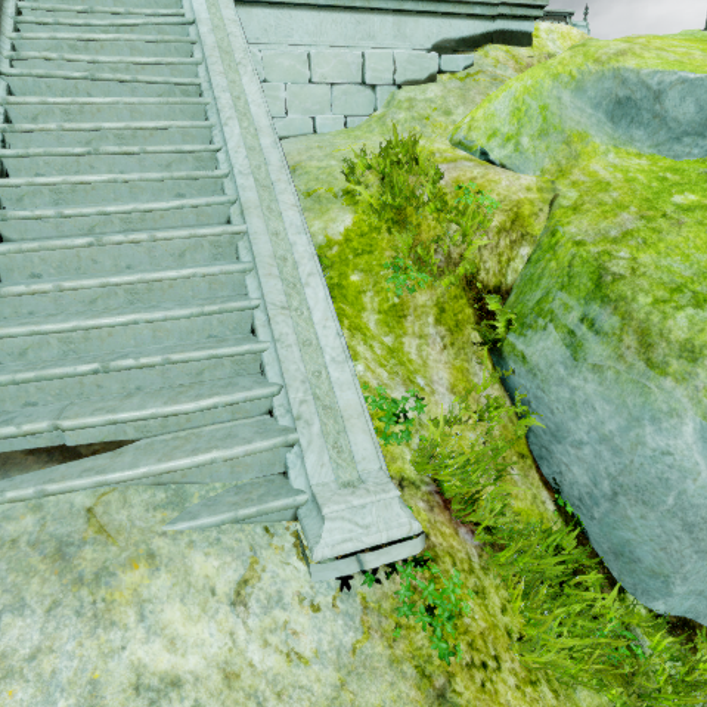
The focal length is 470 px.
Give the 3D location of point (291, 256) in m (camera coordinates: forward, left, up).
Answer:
(4.01, 0.53, 0.82)

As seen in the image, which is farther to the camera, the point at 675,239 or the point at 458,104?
the point at 458,104

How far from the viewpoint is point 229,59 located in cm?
545

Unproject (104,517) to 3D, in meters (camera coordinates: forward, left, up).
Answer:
(2.75, 1.48, -0.98)

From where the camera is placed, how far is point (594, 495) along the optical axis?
4223 mm

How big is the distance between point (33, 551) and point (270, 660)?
144 cm

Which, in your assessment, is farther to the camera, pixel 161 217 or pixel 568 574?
pixel 161 217

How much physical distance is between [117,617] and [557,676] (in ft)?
9.30

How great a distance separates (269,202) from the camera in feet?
14.1

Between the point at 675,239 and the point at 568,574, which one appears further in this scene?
the point at 675,239

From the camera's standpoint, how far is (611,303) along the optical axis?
4.18m

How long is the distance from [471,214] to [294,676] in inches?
168

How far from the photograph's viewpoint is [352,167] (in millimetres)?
5320

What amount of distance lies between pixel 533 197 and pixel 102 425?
4.87 m

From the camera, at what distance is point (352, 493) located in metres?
2.83

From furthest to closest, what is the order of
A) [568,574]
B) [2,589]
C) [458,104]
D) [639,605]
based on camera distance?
[458,104] → [639,605] → [568,574] → [2,589]

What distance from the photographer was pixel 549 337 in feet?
14.4

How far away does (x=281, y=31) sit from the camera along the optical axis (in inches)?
278

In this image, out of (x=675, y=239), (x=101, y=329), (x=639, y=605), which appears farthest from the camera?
(x=675, y=239)

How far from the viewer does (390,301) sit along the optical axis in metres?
4.79

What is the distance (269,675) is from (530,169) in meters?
5.76

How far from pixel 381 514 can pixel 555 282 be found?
294 centimetres

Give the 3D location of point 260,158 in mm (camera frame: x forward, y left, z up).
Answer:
(4617, 906, 1880)
